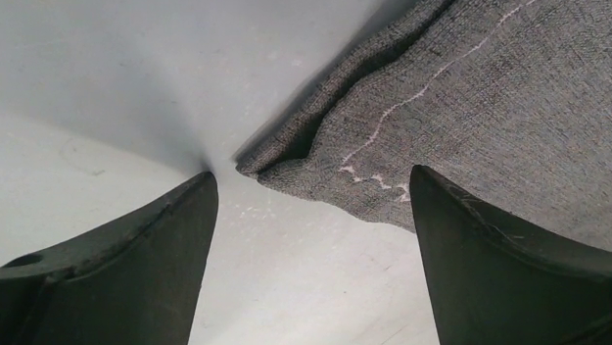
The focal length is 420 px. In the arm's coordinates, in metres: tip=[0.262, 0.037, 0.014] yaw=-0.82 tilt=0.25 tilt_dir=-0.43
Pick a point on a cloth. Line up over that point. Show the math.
Cloth: at (541, 84)
Spot straight below the gripper: (307, 167)
Gap right in the picture ≈ 0.088 m
Gap up in the picture ≈ 0.021 m
Picture right, in the arm's axes = (cos(yaw), sin(yaw)) = (cos(-0.82), sin(-0.82)) = (0.682, -0.731)
Picture up, in the arm's axes = (-sin(yaw), cos(yaw)) = (0.731, 0.682)
Move = gap right * picture right + gap up * picture up = 0.088 * (0.682, -0.731) + 0.021 * (0.731, 0.682) = (0.075, -0.050) m
New position = tip + move = (0.262, 0.037) + (0.075, -0.050) = (0.337, -0.013) m
Length of the move = sqrt(0.075^2 + (-0.050)^2) = 0.090 m
Lined up before moving (within 0.02 m)? 0.090 >= 0.02, so no
